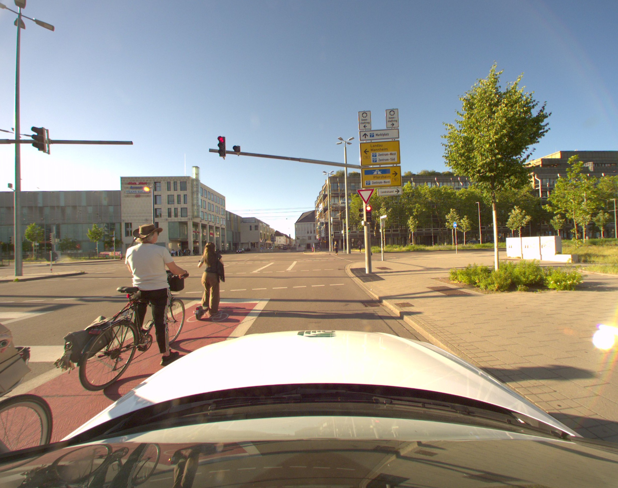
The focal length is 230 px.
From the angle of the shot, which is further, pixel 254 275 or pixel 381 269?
pixel 381 269

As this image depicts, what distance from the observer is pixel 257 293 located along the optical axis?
23.7 feet

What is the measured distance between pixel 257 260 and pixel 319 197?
58049 mm

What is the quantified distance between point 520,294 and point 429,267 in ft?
22.6

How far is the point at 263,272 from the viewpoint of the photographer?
41.0 ft

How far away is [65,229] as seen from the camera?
194 feet

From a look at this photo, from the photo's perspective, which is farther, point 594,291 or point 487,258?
point 487,258

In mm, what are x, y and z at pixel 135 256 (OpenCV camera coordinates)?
(-2192, 169, 2846)

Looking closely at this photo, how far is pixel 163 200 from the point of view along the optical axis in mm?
61139

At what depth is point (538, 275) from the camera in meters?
6.31

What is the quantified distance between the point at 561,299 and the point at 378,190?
7498mm

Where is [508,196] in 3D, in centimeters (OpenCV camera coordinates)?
(5367, -1240, 6363)

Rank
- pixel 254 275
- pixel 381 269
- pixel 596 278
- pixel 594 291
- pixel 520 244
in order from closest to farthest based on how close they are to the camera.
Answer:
1. pixel 594 291
2. pixel 596 278
3. pixel 254 275
4. pixel 381 269
5. pixel 520 244

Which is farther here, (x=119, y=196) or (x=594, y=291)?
(x=119, y=196)

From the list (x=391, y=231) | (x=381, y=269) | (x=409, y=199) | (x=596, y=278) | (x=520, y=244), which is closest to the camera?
(x=596, y=278)

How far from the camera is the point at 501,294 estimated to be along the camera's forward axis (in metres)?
5.69

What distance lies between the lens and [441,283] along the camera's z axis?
7598mm

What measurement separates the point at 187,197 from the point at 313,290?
213 ft

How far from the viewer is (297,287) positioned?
26.6ft

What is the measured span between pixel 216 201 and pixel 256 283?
78776 millimetres

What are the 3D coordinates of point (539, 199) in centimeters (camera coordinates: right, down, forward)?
(5890, -1111, 6019)

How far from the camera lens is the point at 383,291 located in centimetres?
689

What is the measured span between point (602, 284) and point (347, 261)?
1324 cm
